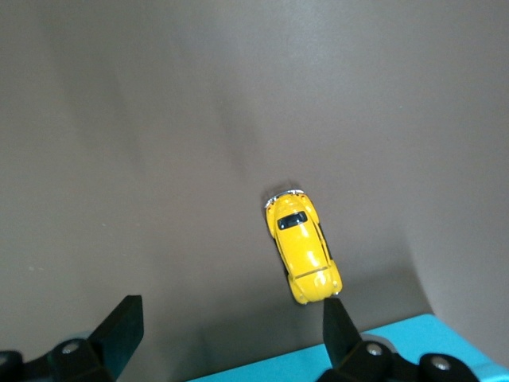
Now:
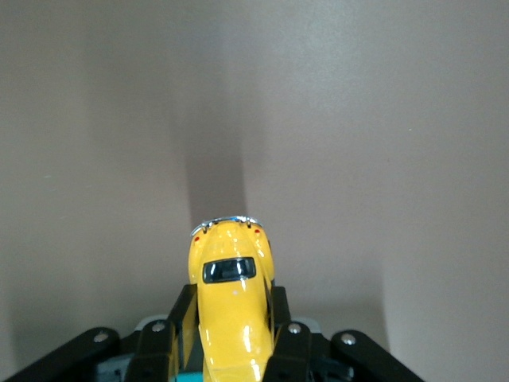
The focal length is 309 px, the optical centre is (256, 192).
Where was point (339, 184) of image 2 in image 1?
[348, 171]
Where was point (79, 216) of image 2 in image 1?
[136, 252]
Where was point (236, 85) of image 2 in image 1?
[238, 109]
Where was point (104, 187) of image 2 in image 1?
[150, 223]
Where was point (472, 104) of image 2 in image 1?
[453, 68]
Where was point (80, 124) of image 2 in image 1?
[118, 176]
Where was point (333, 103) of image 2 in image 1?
[325, 102]
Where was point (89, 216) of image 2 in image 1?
[144, 249]
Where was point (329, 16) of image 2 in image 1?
[303, 27]
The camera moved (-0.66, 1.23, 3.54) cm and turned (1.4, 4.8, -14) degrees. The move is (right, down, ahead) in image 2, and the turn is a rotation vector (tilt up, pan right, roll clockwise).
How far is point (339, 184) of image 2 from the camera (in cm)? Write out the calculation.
Match in image 1: (348, 171)
Lens distortion: small
Corrected for the turn = (348, 171) rotated by (-1.4, -4.8, 14) degrees = (322, 198)
Disparity in x = 322 - 339 = -17 px
Pixels from centre = 322 - 256 = 66 px
Depth = (focal length * move right - pixels from centre * move ahead) / disparity = (309 * (-0.66) - 66 * 3.54) / (-17) = (-203.94 - 233.64) / (-17) = -437.58 / (-17) = 25.7 cm
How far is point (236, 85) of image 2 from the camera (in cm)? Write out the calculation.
Match in image 1: (238, 109)
Lens distortion: small
Corrected for the turn = (238, 109) rotated by (-1.4, -4.8, 14) degrees = (232, 112)
Disparity in y = 112 - 85 = 27 px
Pixels from centre = 112 - 192 = -80 px
Depth = (focal length * move down - pixels from centre * move ahead) / disparity = (309 * 1.23 - (-80) * 3.54) / 27 = (380.07 - (-283.2)) / 27 = 663.27 / 27 = 24.6 cm
